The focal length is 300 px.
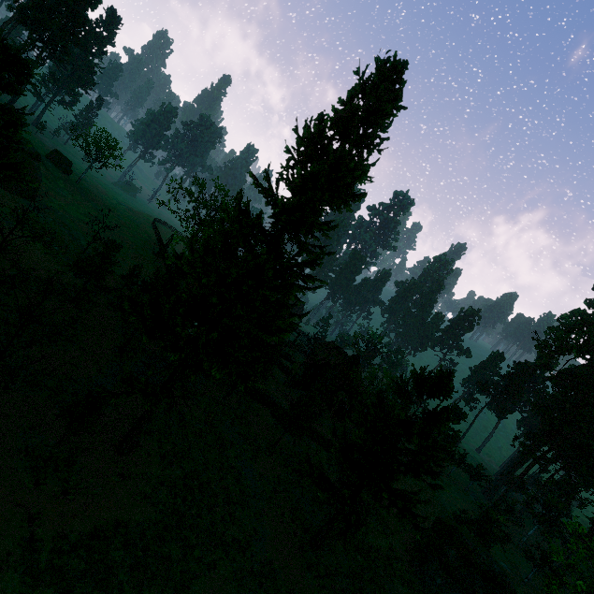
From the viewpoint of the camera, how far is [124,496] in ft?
49.9

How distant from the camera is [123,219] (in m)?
55.7

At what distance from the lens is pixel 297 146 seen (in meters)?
15.4

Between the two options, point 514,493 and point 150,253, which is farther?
point 514,493

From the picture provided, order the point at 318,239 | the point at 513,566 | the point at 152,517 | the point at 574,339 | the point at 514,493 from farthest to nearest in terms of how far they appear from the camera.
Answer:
the point at 514,493 → the point at 574,339 → the point at 513,566 → the point at 152,517 → the point at 318,239

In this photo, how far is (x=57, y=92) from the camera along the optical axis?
7052 centimetres

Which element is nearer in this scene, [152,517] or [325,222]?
[325,222]

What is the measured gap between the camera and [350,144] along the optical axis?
13.9 meters

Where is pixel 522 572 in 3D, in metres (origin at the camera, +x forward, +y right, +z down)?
(36.90, 27.76, 33.95)

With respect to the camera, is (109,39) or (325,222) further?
(109,39)

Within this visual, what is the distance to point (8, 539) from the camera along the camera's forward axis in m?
11.0

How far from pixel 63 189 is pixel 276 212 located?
46.3 m

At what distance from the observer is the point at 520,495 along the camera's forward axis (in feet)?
213

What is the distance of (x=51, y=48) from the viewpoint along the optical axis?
193 ft

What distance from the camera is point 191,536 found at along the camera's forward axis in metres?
15.6

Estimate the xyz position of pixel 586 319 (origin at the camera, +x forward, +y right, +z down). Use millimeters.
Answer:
(53277, 51602, 3887)

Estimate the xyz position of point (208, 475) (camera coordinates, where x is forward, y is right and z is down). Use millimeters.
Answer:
(19166, -5703, 11394)

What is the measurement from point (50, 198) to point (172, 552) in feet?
139

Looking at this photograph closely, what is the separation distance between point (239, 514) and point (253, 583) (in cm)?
347

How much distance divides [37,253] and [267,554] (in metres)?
29.5

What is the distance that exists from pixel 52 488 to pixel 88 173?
82.3m

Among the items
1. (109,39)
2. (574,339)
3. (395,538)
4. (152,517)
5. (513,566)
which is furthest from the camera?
(109,39)

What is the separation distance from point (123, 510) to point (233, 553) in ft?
20.4
